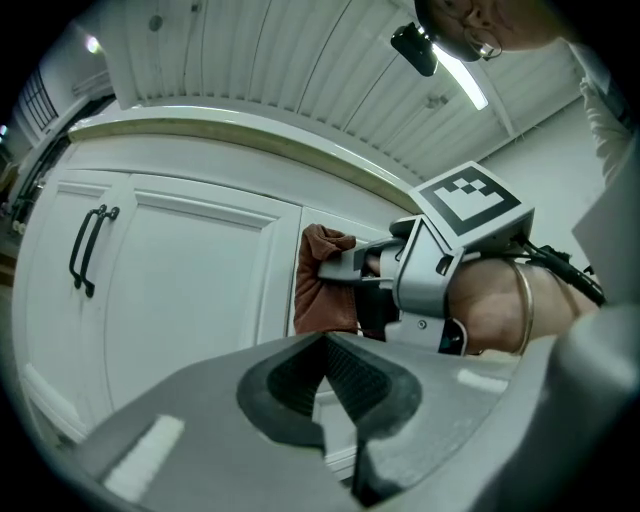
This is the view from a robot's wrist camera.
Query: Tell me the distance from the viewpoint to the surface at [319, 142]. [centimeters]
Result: 23.2 centimetres
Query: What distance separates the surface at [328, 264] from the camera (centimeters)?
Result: 15.3 centimetres
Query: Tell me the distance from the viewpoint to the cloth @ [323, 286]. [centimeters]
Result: 16.0 centimetres
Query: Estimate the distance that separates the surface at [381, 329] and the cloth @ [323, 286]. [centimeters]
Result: 7.2 centimetres
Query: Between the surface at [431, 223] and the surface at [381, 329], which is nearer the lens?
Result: the surface at [431, 223]
